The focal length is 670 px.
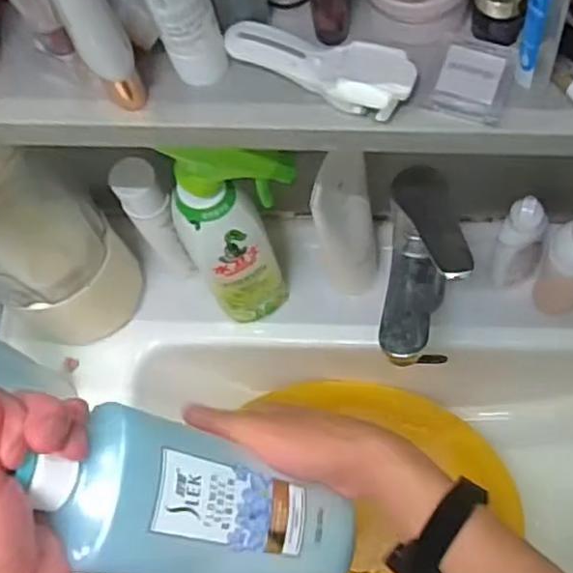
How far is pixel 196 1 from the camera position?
36.8 centimetres

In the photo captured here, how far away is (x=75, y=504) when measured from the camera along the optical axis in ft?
1.11

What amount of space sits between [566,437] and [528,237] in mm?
221

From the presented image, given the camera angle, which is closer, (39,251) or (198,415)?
(198,415)

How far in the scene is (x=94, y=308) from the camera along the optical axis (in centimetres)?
68.7

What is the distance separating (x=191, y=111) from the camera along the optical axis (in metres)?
0.41

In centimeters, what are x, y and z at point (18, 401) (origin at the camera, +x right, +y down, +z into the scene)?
(-12.1, 5.8, 33.7)

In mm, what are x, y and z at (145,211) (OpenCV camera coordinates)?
(-111, -54, 622)

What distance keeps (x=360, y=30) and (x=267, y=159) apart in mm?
125

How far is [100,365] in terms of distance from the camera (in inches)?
27.80

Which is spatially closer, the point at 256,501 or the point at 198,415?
the point at 256,501

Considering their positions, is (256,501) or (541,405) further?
(541,405)

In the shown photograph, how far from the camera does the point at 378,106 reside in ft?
1.20

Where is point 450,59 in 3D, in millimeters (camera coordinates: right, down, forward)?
(90, -116, 379)

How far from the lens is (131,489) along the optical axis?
0.34 m

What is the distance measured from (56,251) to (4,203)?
5.0 centimetres

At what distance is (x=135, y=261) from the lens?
0.69 metres

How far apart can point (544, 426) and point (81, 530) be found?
1.567 ft

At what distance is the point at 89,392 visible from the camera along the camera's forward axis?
70.3 cm

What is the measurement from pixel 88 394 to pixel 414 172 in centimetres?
39.1

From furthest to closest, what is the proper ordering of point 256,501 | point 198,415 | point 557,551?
point 557,551 → point 198,415 → point 256,501

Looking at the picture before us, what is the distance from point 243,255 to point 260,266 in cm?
3.0

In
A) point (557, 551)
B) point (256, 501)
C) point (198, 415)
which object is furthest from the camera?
point (557, 551)
